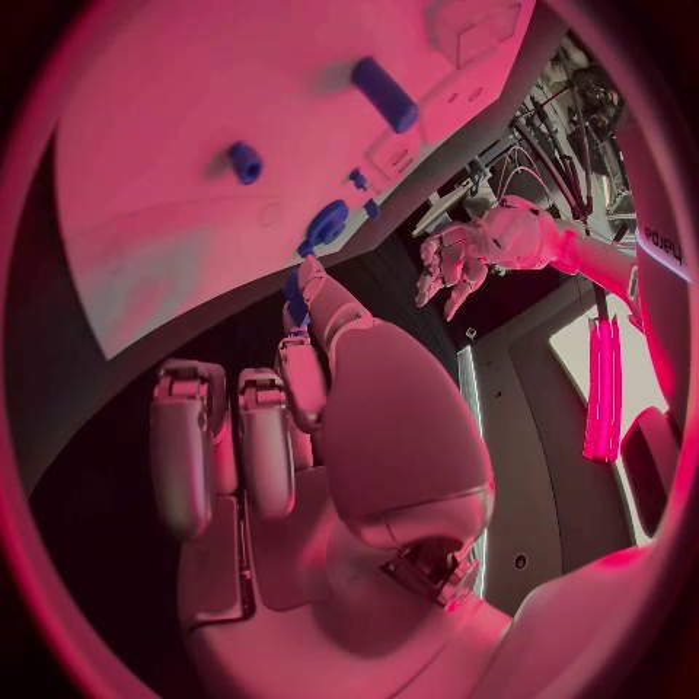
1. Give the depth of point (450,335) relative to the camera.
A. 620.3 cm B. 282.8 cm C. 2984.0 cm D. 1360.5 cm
B. 282.8 cm
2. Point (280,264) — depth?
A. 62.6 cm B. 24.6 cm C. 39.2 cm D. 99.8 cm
B. 24.6 cm
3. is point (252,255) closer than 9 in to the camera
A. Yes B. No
A. Yes
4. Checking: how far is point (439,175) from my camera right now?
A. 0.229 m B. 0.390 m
B. 0.390 m
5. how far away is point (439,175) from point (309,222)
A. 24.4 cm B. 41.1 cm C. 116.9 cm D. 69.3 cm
B. 41.1 cm
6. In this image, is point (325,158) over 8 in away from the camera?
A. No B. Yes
A. No
